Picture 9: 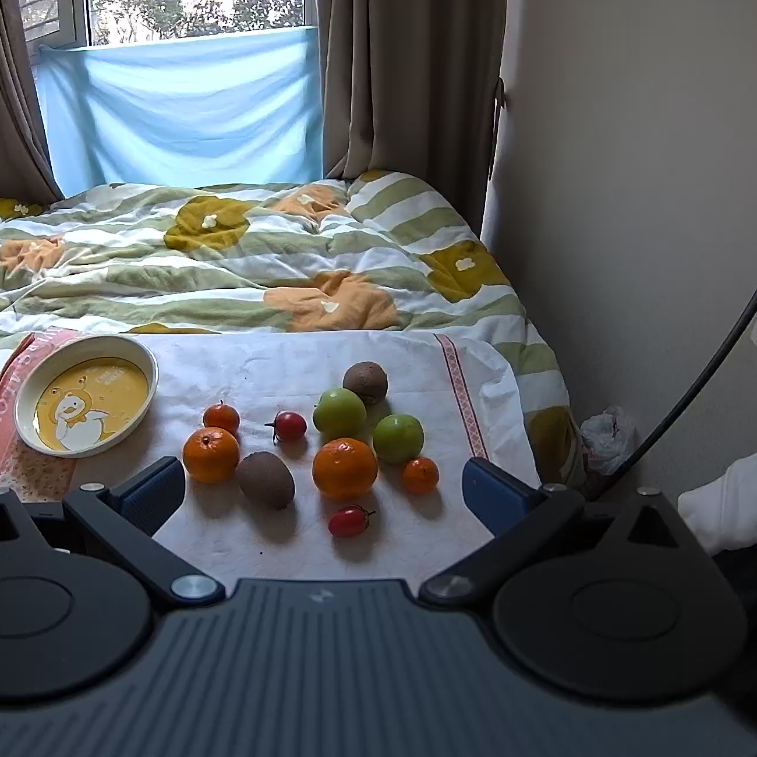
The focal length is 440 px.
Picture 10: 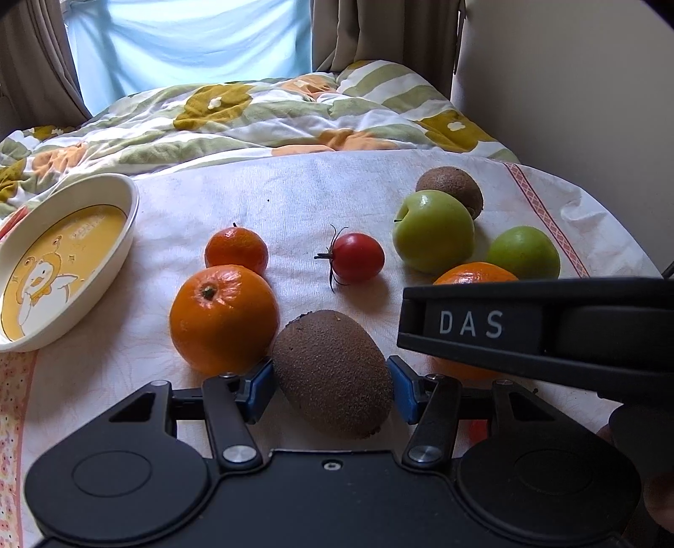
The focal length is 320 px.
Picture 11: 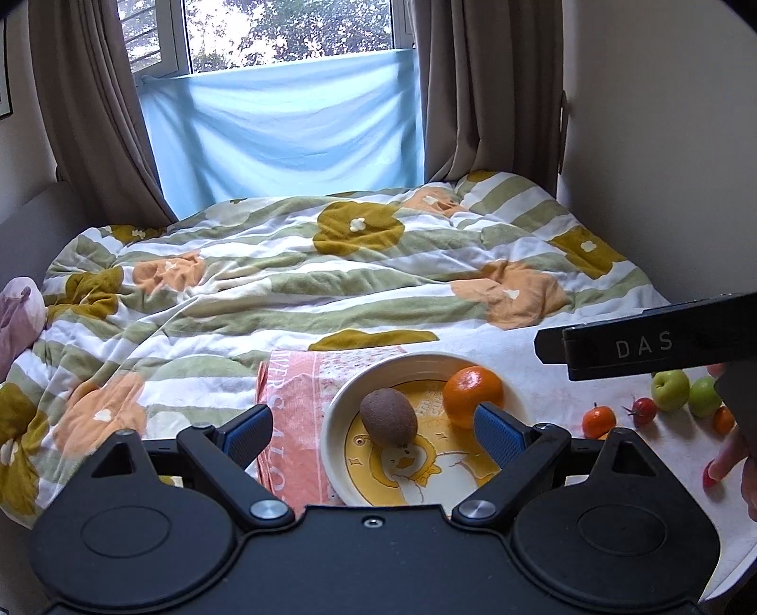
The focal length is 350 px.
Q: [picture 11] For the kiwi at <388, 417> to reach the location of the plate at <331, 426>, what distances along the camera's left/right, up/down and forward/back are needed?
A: Left 2.1 inches, then down 0.4 inches, then forward 0.3 inches.
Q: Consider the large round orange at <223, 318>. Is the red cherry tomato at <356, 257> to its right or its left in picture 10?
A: Right.
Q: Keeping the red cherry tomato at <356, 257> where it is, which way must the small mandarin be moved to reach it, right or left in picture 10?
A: Right.
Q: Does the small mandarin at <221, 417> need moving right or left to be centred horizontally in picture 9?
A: Right.
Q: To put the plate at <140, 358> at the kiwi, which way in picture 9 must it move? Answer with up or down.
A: Down.
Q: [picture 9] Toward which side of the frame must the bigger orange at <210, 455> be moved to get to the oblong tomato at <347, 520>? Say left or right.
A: Right.
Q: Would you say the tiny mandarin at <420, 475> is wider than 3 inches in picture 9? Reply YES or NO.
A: NO.
